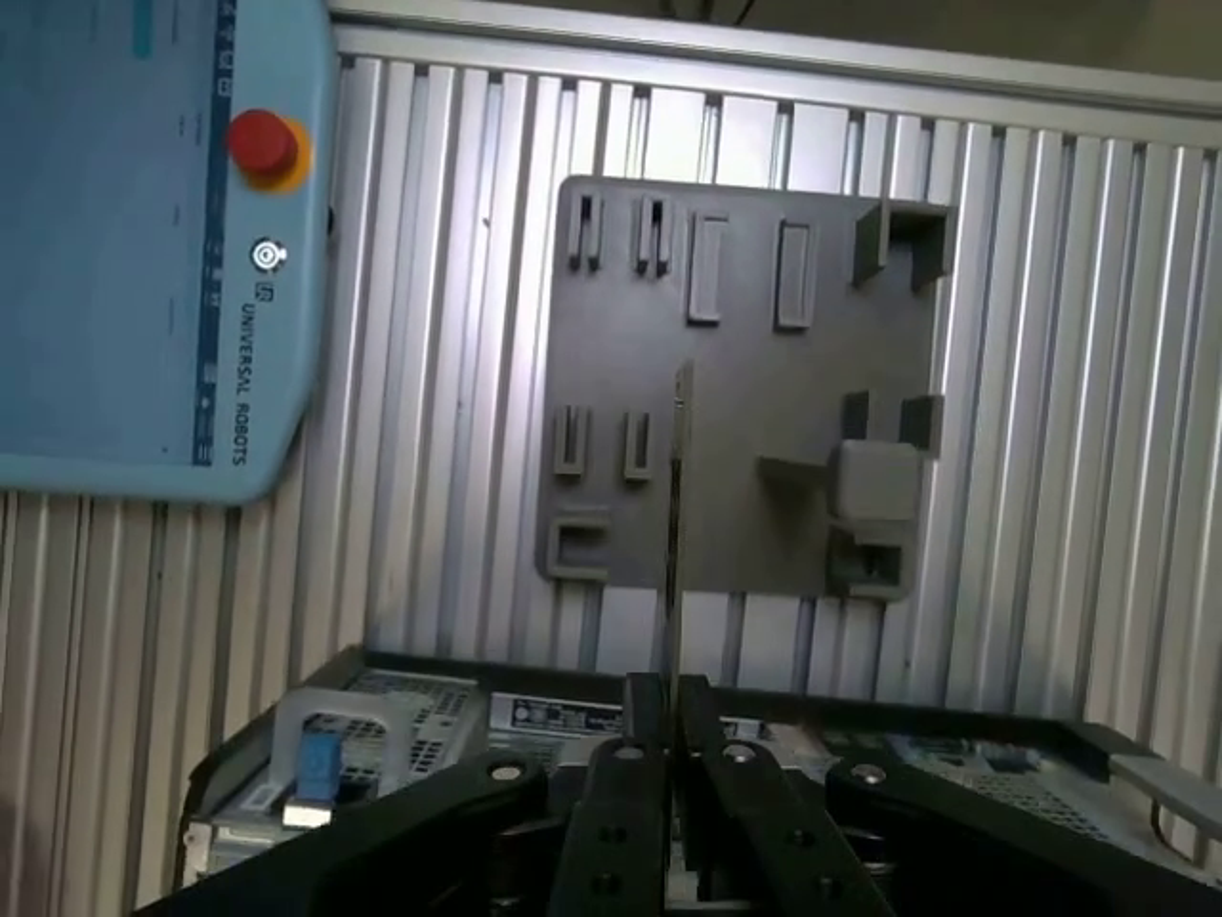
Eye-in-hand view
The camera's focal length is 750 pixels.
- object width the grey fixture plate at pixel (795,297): 20.0 cm
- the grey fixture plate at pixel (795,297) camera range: 39.6 cm
